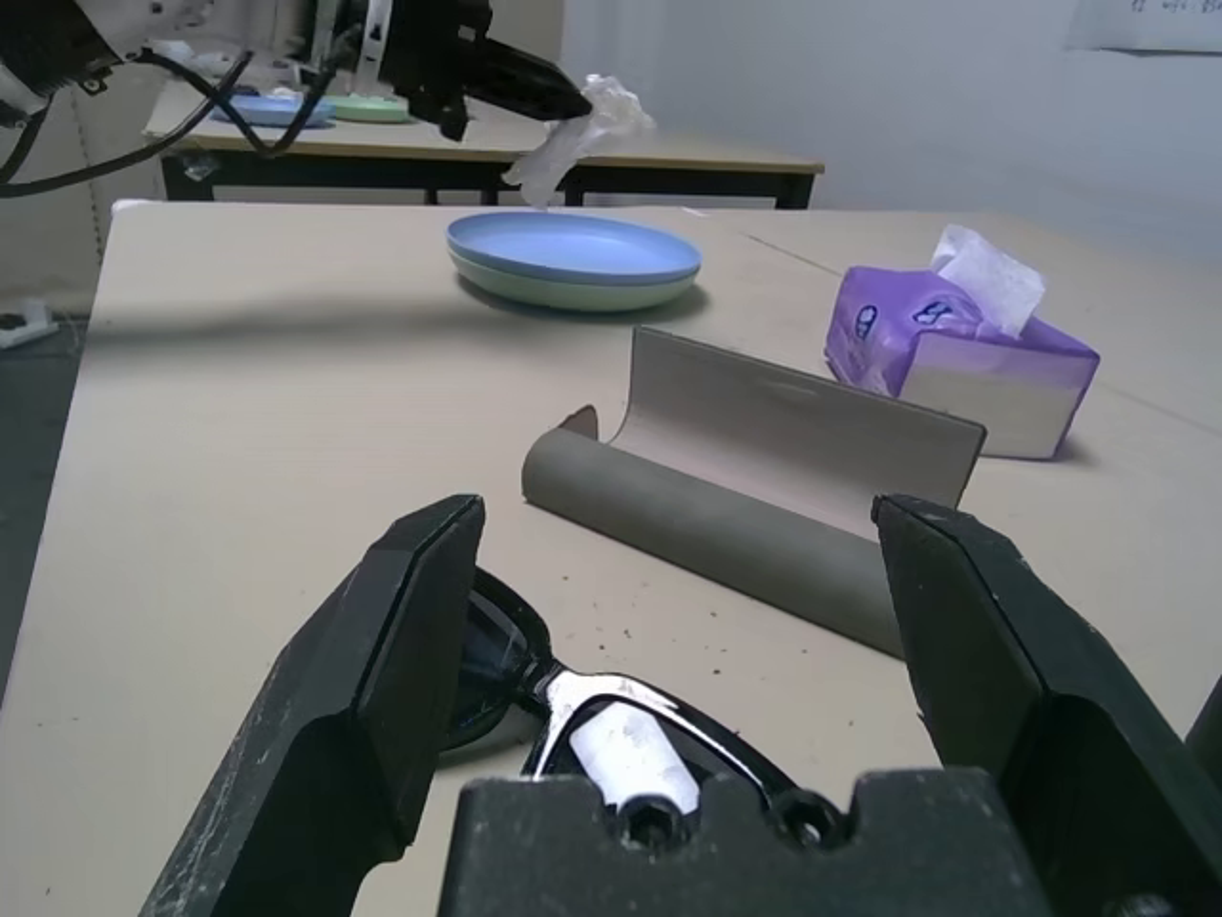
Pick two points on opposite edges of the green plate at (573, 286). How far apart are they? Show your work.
True size: about 14.5 cm
Opposite edges: (462, 276), (677, 296)
Size in pixels = sqrt((677 - 462)^2 + (296 - 276)^2) = 216 px
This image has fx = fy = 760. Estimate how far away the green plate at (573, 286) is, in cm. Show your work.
Depth = focal length * true size / size in pixels = 760 * 14.5 / 216 = 51.0 cm
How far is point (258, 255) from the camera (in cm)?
52.9
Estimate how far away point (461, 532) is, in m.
0.113
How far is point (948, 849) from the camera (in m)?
0.057
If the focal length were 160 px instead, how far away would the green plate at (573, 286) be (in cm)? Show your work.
Depth = focal length * true size / size in pixels = 160 * 14.5 / 216 = 10.7 cm
